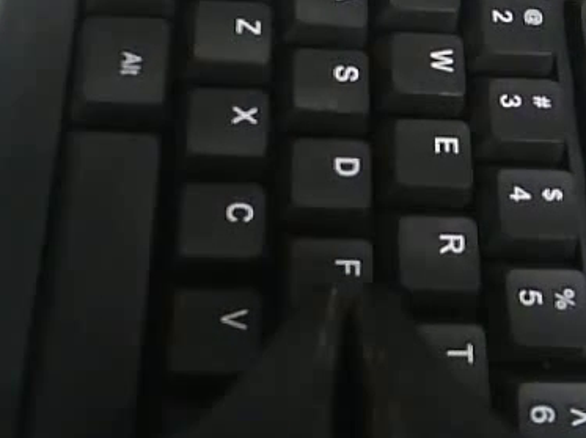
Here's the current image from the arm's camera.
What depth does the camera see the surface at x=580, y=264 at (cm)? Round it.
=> About 14 centimeters from the camera.
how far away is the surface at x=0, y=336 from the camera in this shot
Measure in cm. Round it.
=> 13 centimeters from the camera.
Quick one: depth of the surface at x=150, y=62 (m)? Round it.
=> It's roughly 0.15 meters from the lens.
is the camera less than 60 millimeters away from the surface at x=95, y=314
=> nope
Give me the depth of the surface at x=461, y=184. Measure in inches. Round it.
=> About 6 inches from the camera.
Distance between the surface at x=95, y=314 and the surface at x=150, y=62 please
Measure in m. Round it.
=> 0.05 meters
